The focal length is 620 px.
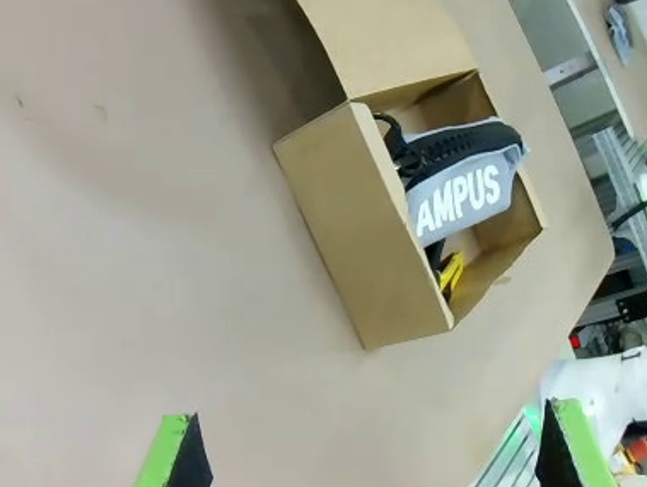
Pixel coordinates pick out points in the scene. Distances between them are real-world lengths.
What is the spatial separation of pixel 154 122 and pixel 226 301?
0.13 metres

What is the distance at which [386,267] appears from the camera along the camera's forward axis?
1.494 feet

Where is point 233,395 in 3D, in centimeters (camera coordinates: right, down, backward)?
(-5.9, 10.0, -39.6)

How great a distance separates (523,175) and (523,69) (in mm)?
402

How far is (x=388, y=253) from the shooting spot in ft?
1.47

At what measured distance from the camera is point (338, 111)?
432 mm

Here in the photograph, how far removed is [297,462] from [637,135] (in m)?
1.82

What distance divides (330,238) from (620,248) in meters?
1.85

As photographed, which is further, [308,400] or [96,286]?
[308,400]

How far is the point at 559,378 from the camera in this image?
0.94 metres

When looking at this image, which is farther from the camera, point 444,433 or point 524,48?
point 524,48

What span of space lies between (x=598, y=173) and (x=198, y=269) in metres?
1.88

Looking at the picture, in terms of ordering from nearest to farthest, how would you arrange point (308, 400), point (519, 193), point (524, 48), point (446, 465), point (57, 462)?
point (57, 462)
point (308, 400)
point (446, 465)
point (519, 193)
point (524, 48)

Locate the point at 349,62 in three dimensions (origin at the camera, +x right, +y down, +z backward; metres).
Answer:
(0.018, -0.131, -0.436)

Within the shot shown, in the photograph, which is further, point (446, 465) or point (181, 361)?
point (446, 465)

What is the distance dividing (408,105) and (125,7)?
0.30 meters

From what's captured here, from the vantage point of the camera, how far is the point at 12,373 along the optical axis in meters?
0.30

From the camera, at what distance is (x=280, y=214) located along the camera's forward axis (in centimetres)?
47.0

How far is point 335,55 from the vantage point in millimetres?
428

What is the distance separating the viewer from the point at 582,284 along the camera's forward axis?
84.8 centimetres

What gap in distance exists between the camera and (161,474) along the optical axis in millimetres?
115

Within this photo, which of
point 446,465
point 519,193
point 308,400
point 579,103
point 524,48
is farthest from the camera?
point 579,103

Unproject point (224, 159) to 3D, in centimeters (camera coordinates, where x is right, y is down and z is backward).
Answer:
(-7.2, -6.1, -44.5)
